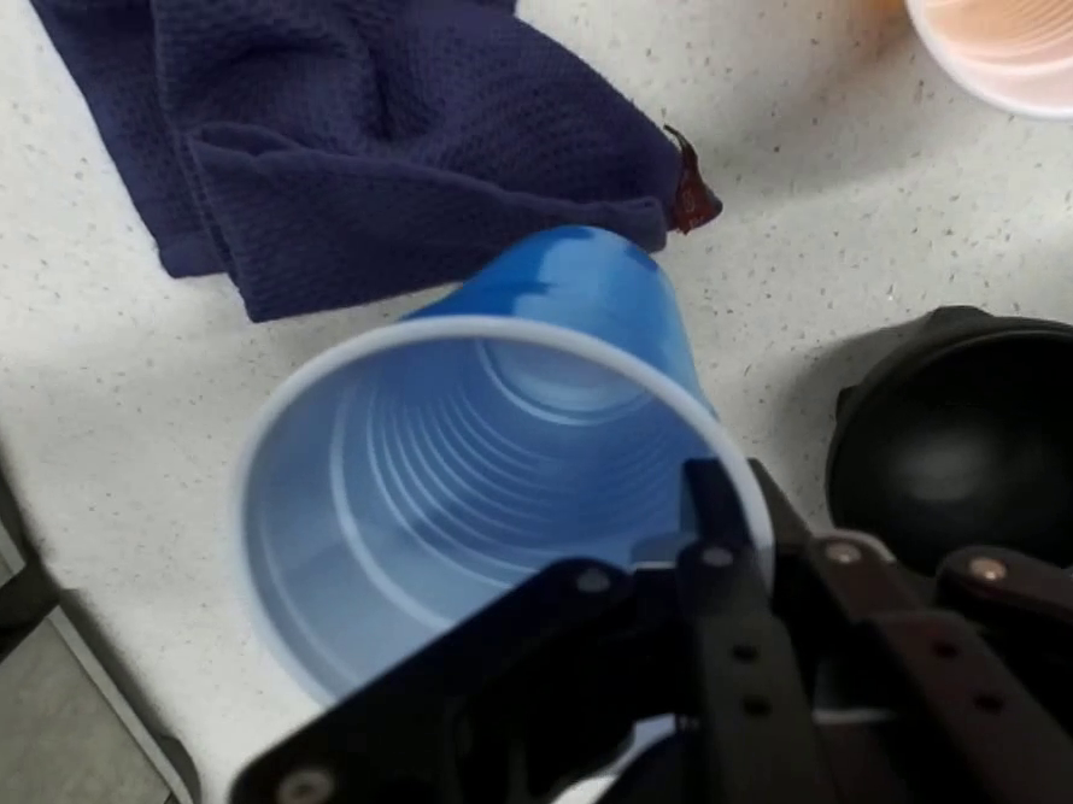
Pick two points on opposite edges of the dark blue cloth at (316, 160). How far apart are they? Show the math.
Real size ≈ 22.2 cm
Edges: (113, 160), (679, 160)
Apparent size = 679 - 113 = 566 px
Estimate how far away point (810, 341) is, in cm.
37.9
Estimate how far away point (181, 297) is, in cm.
38.7
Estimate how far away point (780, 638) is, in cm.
10.1
